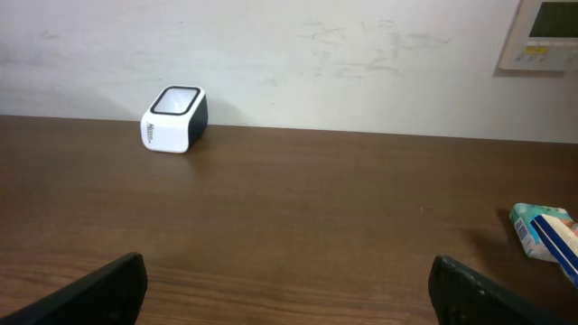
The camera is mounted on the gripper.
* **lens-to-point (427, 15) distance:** 20.0 inches
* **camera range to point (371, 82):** 22.5 inches
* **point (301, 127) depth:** 24.9 inches
